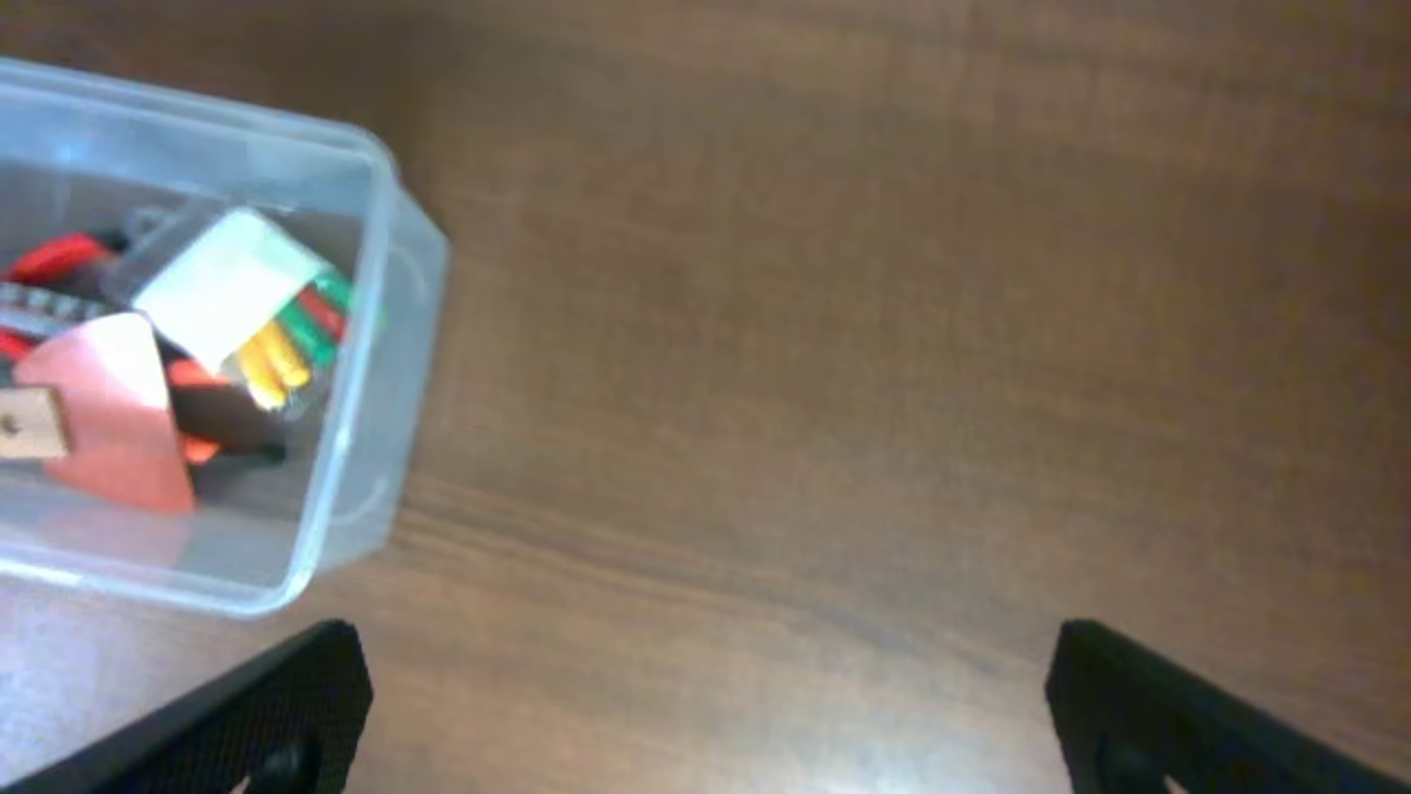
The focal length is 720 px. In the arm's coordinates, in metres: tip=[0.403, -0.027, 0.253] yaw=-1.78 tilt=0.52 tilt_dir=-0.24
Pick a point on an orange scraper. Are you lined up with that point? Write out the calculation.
Orange scraper: at (100, 362)
Spot straight below the gripper: (693, 513)
Offset right in the image ≈ -0.273 m
Offset up in the image ≈ 0.070 m
Image right, in the arm's axes = (cos(yaw), sin(yaw)) = (cos(-1.78), sin(-1.78)) = (-0.208, -0.978)
Image up, in the arm's axes = (-sin(yaw), cos(yaw)) = (0.978, -0.208)
Move = offset right × image right + offset up × image up = -0.273 × (-0.208, -0.978) + 0.070 × (0.978, -0.208) = (0.125, 0.252) m
New position = tip + move = (0.403, -0.027) + (0.125, 0.252) = (0.528, 0.225) m
Length of the move = √(0.125² + 0.252²) = 0.281 m
Lined up (within 0.02 m)? 0.281 ≥ 0.02, so no
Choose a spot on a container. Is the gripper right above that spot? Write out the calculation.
Container: at (120, 151)
Spot straight below the gripper: (693, 513)
Offset right in the image ≈ -0.268 m
Offset up in the image ≈ 0.168 m
Image right, in the arm's axes = (cos(yaw), sin(yaw)) = (cos(-1.78), sin(-1.78)) = (-0.208, -0.978)
Image up, in the arm's axes = (-sin(yaw), cos(yaw)) = (0.978, -0.208)
Move = offset right × image right + offset up × image up = -0.268 × (-0.208, -0.978) + 0.168 × (0.978, -0.208) = (0.220, 0.227) m
New position = tip + move = (0.403, -0.027) + (0.220, 0.227) = (0.623, 0.200) m
Length of the move = √(0.220² + 0.227²) = 0.316 m
Lined up (within 0.02 m)? 0.316 ≥ 0.02, so no
